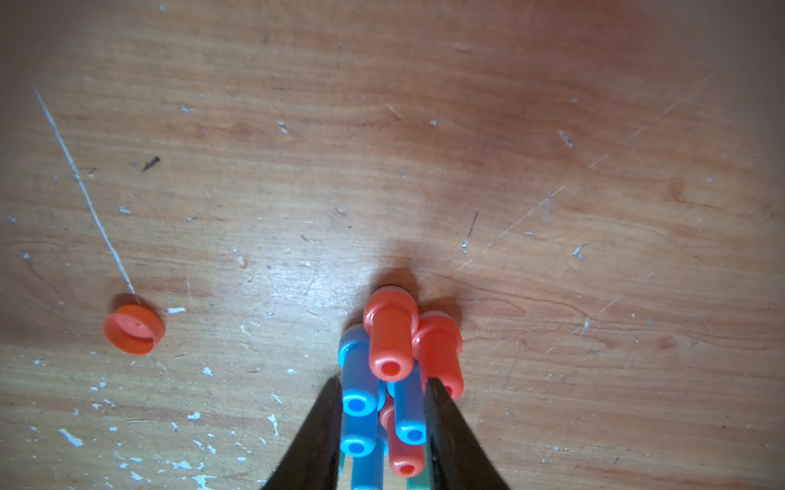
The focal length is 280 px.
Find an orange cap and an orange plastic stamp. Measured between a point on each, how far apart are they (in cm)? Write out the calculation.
Orange cap: at (135, 330), depth ≈ 14.9 cm
Orange plastic stamp: at (391, 317), depth ≈ 11.8 cm
Difference across the image ≈ 13.9 cm
Depth difference = 14.9 − 11.8 = 3.1 cm
Distance = √(difference across the image² + depth difference²) = √(13.9² + 3.1²) = 14.2 cm
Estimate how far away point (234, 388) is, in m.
0.17
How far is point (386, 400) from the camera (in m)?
0.15
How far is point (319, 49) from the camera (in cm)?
9.6
